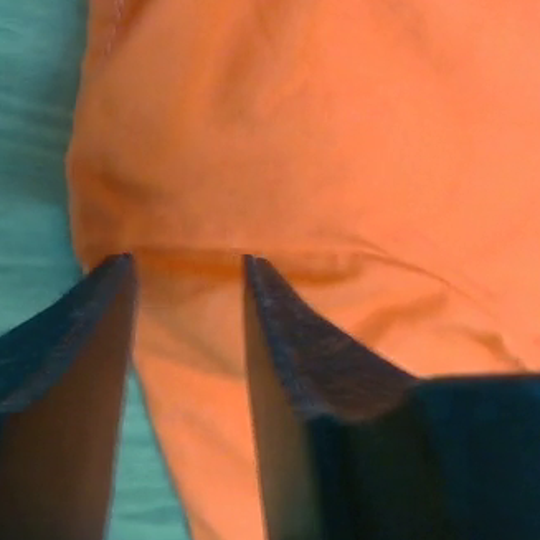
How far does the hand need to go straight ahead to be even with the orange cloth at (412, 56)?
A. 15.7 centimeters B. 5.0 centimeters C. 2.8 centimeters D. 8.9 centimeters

B.

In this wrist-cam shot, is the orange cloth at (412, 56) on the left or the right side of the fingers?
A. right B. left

A.

